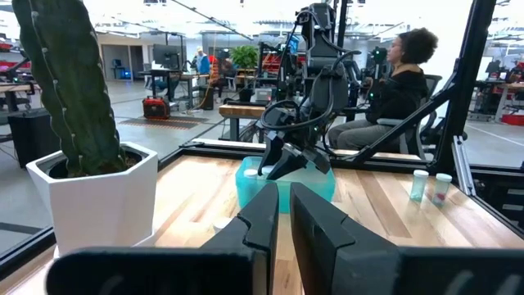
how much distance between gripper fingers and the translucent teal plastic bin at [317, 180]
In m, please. 0.399 m.
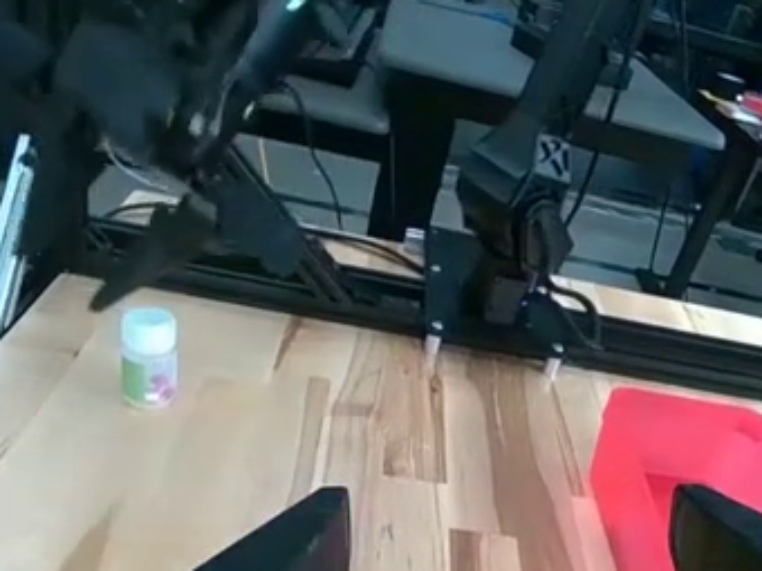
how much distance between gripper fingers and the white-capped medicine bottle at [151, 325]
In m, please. 0.387 m.
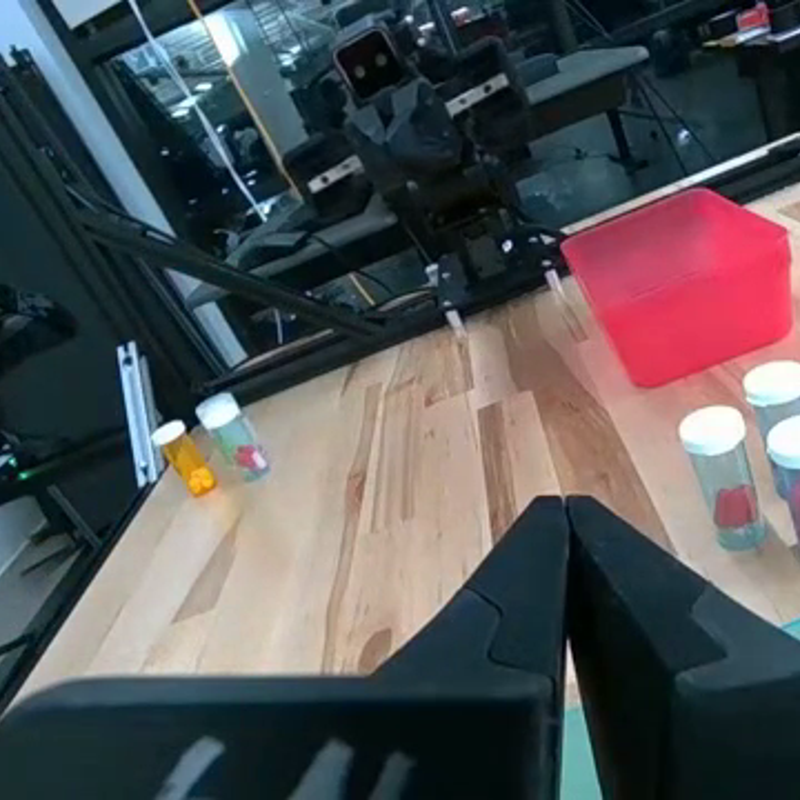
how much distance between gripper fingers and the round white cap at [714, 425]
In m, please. 0.206 m.
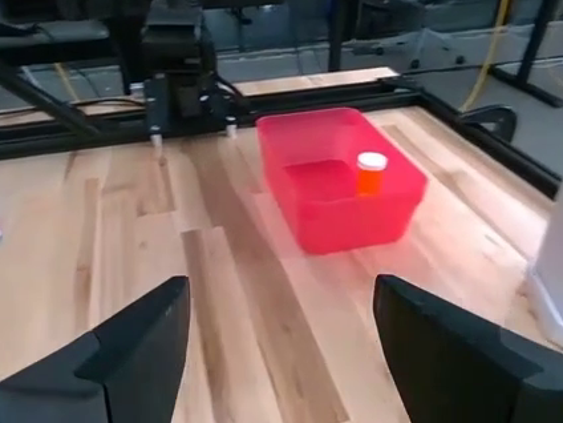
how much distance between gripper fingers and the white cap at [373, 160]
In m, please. 0.347 m.
